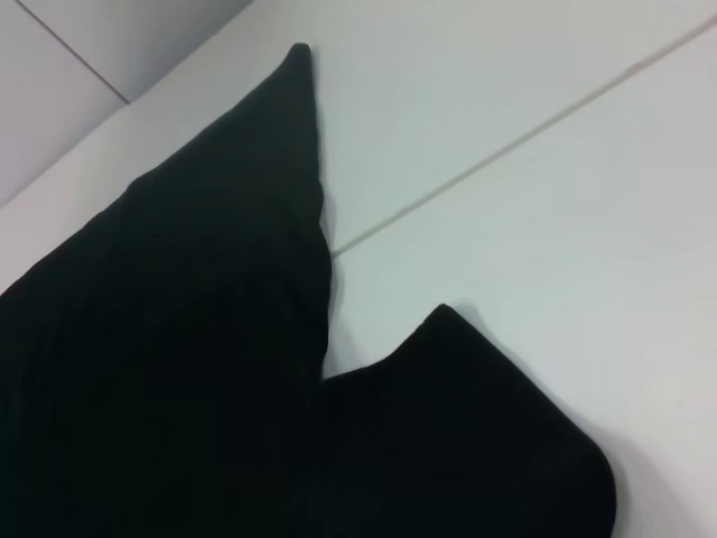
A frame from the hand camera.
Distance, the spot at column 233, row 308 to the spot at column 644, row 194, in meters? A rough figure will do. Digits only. 0.25
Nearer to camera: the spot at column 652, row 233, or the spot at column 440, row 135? spot at column 652, row 233
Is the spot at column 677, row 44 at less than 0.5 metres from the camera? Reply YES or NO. YES
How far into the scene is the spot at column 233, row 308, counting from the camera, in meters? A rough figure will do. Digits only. 0.43
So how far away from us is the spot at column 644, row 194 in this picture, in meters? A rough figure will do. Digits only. 0.29
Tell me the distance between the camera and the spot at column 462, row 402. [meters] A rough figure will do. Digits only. 0.28
